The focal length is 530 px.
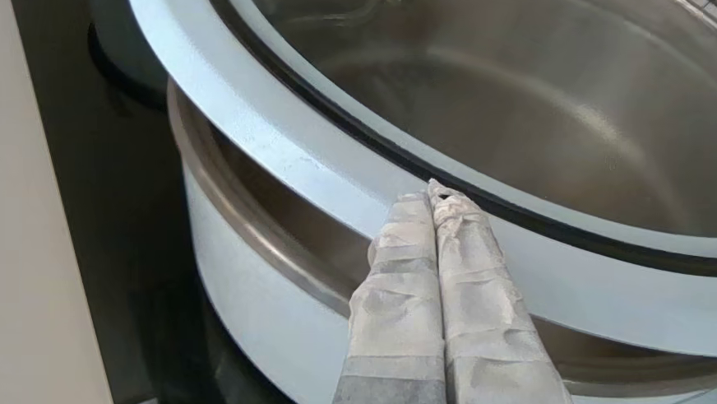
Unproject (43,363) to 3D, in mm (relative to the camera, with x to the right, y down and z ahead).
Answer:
(-145, 75, 249)

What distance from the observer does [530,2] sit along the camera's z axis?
38.1cm

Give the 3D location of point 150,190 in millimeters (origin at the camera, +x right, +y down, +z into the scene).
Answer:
(-126, -7, 330)

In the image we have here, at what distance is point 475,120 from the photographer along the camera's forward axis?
38.7 centimetres

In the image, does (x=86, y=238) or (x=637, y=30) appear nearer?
(x=86, y=238)

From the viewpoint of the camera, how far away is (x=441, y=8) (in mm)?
389

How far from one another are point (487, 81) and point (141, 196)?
25.9 centimetres

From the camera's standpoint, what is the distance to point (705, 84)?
12.76 inches

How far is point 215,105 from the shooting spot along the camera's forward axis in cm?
16.3

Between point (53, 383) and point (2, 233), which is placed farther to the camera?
point (2, 233)

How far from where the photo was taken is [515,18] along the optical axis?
389mm

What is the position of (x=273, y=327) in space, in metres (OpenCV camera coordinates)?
(-0.033, 0.049, 0.208)

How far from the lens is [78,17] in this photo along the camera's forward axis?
44.9 centimetres

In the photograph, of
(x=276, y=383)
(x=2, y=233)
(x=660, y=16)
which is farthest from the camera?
(x=660, y=16)

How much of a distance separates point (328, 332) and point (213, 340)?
0.106 m

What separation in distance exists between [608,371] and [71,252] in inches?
10.60

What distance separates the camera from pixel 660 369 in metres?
0.164

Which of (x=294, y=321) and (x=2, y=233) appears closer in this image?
(x=294, y=321)

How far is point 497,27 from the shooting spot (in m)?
0.395

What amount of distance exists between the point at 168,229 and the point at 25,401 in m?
0.110

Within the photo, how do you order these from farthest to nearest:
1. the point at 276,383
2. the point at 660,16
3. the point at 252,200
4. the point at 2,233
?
the point at 660,16 → the point at 2,233 → the point at 276,383 → the point at 252,200

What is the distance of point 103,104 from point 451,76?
248 mm

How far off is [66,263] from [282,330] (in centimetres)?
15.2
